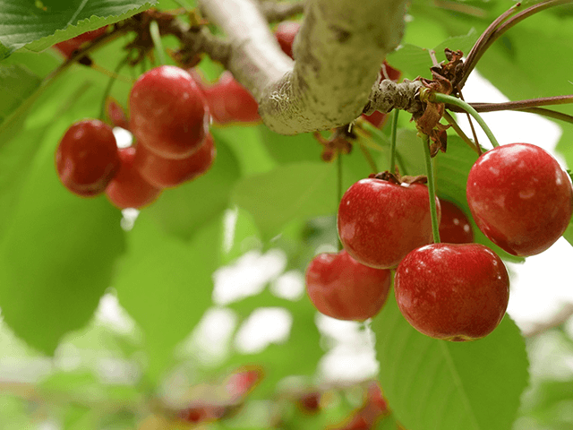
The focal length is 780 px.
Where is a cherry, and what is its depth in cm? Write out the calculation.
Pixel: (452, 290)
Edges: (394, 285), (508, 296)
Span in pixels = √((508 − 394)² + (296 − 285)²) = 115 px
Physical span ≈ 2.5 cm
Distance from the camera = focal length × physical span / span in pixels = 780 × 2.5 / 115 = 17.0 cm
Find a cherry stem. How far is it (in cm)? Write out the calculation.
Pixel: (431, 191)
Edges: (425, 135), (437, 243)
Span in pixels = √((437 − 425)² + (243 − 135)²) = 109 px
Physical span ≈ 2.5 cm
Distance from the camera = focal length × physical span / span in pixels = 780 × 2.5 / 109 = 17.9 cm
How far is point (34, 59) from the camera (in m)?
0.26
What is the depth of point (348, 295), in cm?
21.7
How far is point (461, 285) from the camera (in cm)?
16.5
